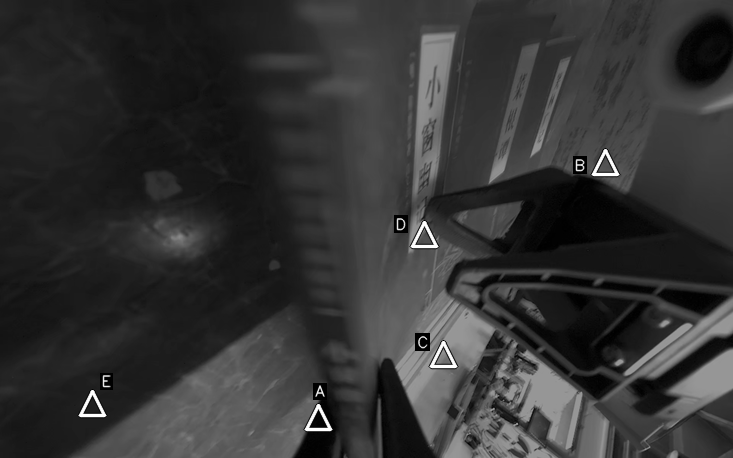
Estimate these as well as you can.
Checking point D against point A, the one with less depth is point A.
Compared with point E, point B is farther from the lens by 47.6 centimetres.
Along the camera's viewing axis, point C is 37.8 centimetres out.
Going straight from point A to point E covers 6.0 centimetres.
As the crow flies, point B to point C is 52.4 centimetres.
